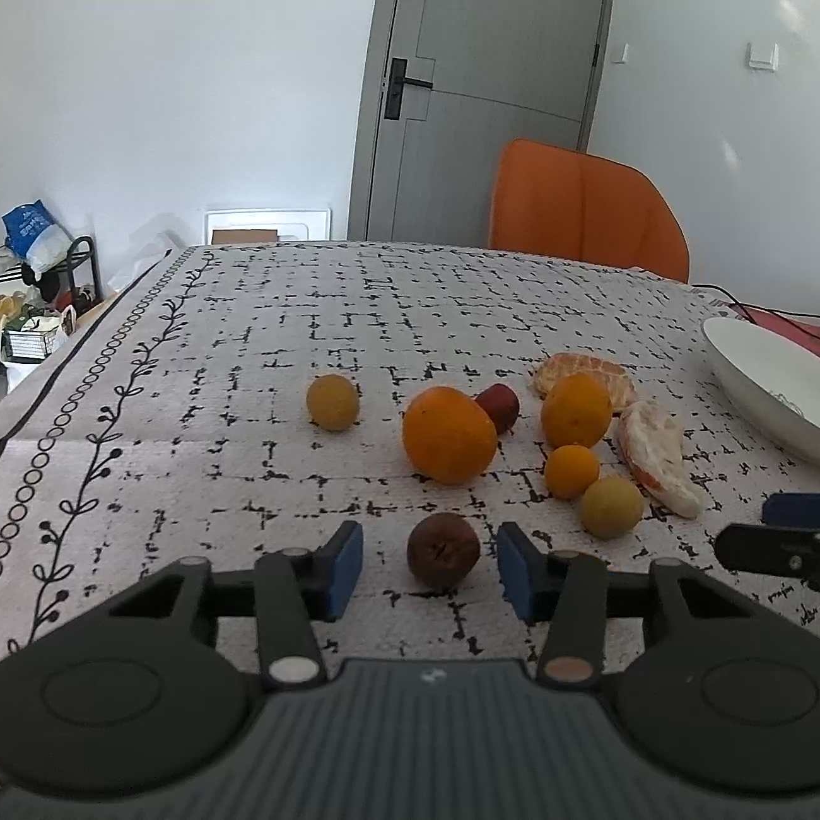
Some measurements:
Of the two objects, the yellowish fruit @ <333, 402> and the small orange @ <449, 436>, the one with the shorter real length is the yellowish fruit.
In this photo, the way the small orange @ <449, 436> must go, left or right, to reach the white bowl @ <803, 402> is right.
direction to move the white bowl @ <803, 402> to reach the yellowish fruit @ <333, 402>, left or right: left
versus the white bowl @ <803, 402>, the small orange @ <449, 436> in camera depth: closer
Pushing the yellowish fruit @ <333, 402> to the white bowl @ <803, 402> moves it, in depth from the camera, farther
